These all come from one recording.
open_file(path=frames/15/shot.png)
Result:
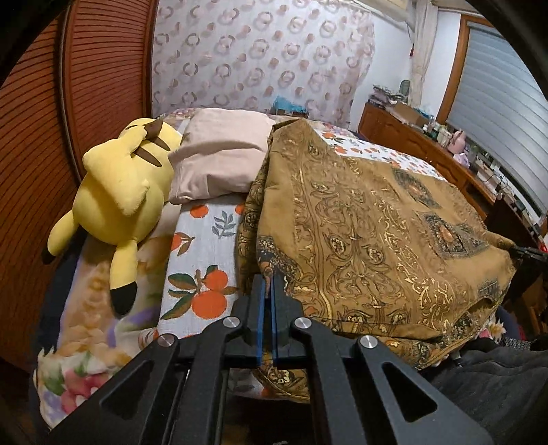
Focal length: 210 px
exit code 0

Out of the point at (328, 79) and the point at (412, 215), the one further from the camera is the point at (328, 79).
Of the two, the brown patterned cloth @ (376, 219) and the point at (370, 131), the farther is the point at (370, 131).
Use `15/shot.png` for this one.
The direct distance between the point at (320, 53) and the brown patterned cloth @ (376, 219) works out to 2.167 m.
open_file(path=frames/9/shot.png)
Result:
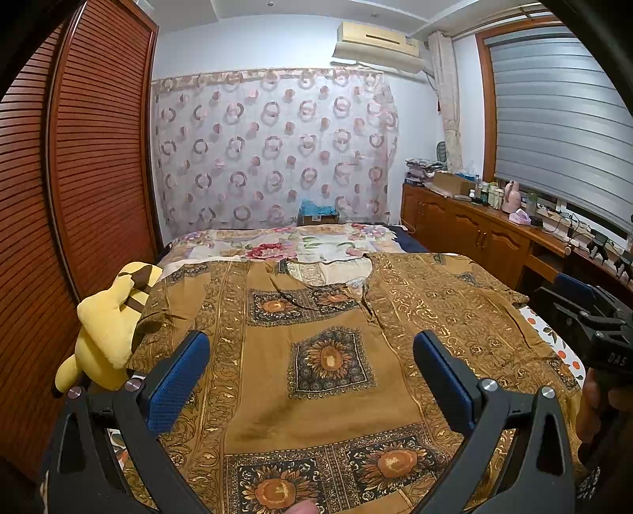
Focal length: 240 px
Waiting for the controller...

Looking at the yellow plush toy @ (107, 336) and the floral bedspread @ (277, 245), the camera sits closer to the yellow plush toy.
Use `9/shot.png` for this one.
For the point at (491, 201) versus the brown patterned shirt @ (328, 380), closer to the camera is the brown patterned shirt @ (328, 380).
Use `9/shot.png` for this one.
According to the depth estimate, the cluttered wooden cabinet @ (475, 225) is 1.379 m from the camera.
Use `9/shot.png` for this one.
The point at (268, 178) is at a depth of 2.015 m.
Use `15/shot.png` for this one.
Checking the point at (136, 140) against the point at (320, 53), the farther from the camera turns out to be the point at (320, 53).
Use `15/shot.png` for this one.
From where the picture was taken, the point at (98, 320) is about 0.287 m away.
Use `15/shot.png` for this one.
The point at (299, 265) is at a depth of 0.151 m.
